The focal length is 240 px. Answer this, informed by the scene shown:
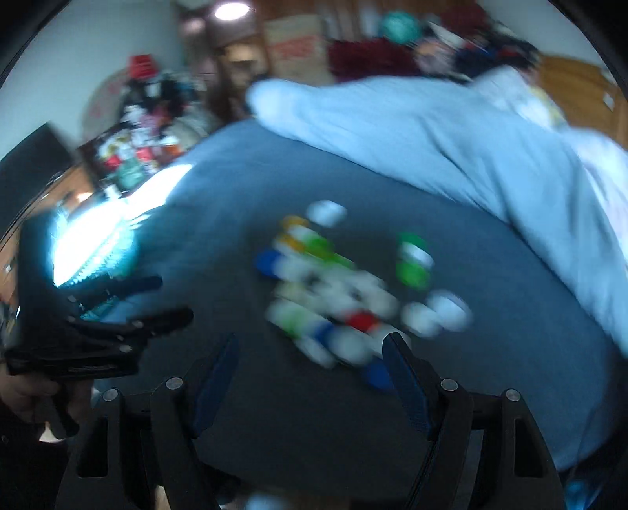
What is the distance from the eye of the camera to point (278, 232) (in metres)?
0.366

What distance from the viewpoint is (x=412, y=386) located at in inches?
2.93

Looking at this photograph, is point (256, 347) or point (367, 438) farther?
point (256, 347)

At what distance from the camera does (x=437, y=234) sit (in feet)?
1.016

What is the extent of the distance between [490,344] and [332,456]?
7.43 inches

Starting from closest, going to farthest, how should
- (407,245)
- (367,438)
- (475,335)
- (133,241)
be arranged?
(367,438) → (475,335) → (407,245) → (133,241)

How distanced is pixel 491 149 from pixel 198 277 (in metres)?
0.500

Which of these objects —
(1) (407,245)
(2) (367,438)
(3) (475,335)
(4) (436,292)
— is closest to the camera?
(2) (367,438)

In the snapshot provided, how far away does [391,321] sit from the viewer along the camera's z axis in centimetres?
23.5

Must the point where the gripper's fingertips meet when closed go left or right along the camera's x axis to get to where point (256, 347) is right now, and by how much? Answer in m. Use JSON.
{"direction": "left", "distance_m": 0.055}

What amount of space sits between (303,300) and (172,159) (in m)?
1.781

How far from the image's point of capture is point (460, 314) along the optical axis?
21.5 centimetres

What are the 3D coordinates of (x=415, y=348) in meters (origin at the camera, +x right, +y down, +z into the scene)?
(0.104, 0.077, 0.207)

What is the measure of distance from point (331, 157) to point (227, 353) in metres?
0.563

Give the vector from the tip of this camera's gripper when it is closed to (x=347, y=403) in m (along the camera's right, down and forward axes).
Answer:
(0.033, 0.082, 0.055)

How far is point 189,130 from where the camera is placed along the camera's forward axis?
4.892 ft

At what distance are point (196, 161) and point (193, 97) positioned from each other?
5.174ft

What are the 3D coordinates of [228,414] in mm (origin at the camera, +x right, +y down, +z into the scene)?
(-76, 139, 188)

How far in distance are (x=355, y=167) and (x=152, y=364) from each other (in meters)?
0.524

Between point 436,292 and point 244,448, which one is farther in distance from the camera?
point 436,292

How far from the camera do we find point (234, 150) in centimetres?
77.7

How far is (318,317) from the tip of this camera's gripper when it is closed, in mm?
103

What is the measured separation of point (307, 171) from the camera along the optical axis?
1.686 ft

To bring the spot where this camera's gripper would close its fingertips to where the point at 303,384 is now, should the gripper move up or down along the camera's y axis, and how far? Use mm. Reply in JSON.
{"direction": "down", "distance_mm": 70}

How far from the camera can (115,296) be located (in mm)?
168

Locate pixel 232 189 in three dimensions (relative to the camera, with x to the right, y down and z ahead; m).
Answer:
(-0.180, -0.187, 0.521)
